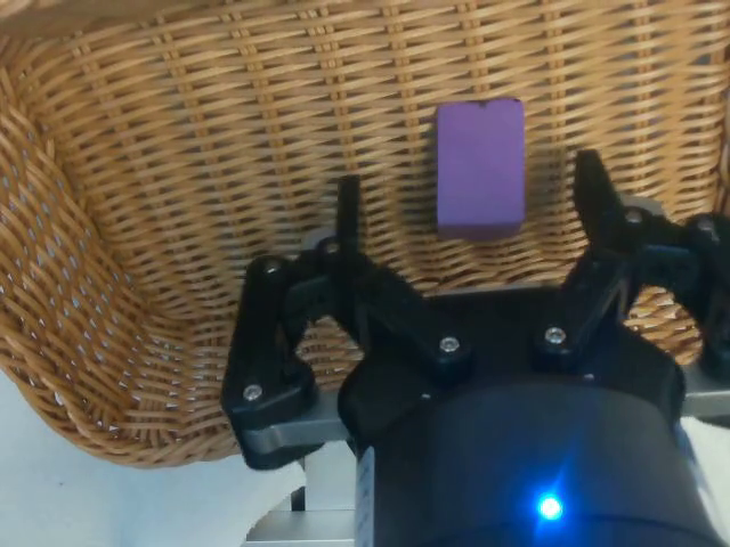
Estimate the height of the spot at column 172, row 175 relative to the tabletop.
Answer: 1.6 cm.
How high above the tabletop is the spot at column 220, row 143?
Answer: 1.6 cm.
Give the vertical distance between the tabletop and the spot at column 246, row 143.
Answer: 1.6 cm.
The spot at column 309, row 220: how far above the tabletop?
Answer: 1.6 cm.
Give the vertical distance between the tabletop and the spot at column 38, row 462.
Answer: 0.0 cm.
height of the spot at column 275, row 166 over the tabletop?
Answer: 1.6 cm.
